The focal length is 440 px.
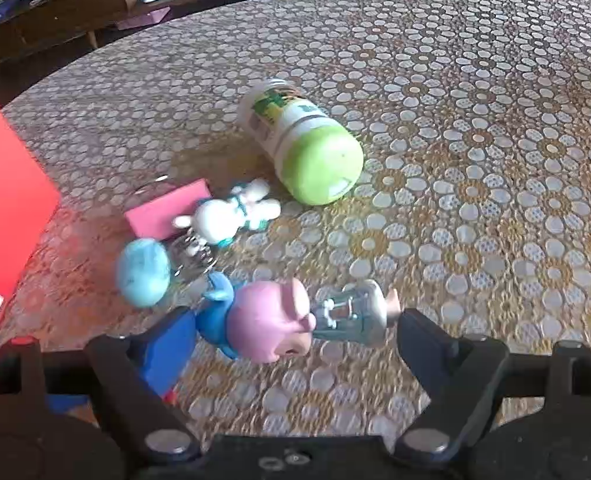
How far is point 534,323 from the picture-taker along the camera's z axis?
177mm

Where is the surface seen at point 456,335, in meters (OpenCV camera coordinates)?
(0.071, 0.043, 0.184)

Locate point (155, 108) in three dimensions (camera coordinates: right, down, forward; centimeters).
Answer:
(-12.0, -11.1, 34.9)

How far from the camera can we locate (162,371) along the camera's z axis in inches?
4.05

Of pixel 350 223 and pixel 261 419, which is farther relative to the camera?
pixel 350 223

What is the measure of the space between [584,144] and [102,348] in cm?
27.9

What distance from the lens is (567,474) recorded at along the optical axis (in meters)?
0.046

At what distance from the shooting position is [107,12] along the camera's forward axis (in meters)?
1.457

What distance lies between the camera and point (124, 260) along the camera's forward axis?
8.79 inches

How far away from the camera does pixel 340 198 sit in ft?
0.805

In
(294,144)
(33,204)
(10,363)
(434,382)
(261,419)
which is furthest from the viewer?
(33,204)

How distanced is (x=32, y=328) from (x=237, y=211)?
152 mm

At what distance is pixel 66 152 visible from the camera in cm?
34.6

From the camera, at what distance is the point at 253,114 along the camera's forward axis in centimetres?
24.7

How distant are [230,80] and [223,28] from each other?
0.375 ft

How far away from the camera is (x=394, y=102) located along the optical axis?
0.939 ft

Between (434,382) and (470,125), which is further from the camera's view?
(470,125)

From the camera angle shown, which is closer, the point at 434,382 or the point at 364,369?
the point at 434,382

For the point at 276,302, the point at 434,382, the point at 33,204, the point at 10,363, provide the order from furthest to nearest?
the point at 33,204 > the point at 276,302 > the point at 434,382 > the point at 10,363

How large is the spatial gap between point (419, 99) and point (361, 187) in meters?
0.089

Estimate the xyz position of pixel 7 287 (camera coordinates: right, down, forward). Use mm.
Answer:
(-197, 35, 253)

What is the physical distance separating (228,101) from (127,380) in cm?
28.7

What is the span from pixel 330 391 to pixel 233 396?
0.145 ft
